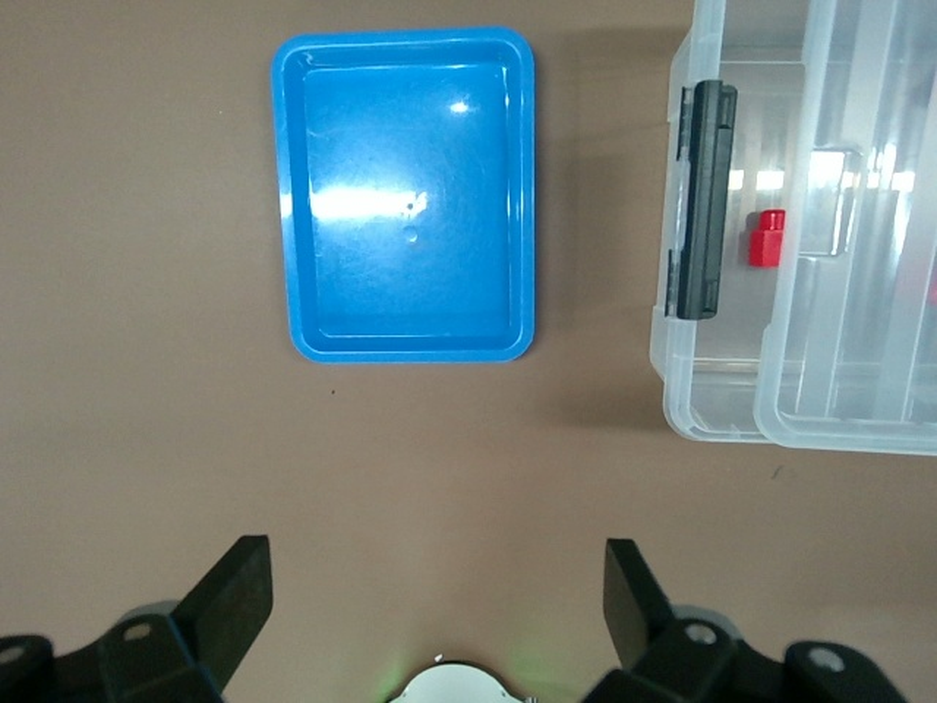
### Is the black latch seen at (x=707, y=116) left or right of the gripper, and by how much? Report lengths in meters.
Maybe 0.186 m to the right.

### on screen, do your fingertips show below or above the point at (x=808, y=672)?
The fingertips appear above the point at (x=808, y=672) in the photo.

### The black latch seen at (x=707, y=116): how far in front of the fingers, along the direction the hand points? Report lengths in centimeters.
27.9 cm forward.

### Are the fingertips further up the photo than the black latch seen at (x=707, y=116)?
No.

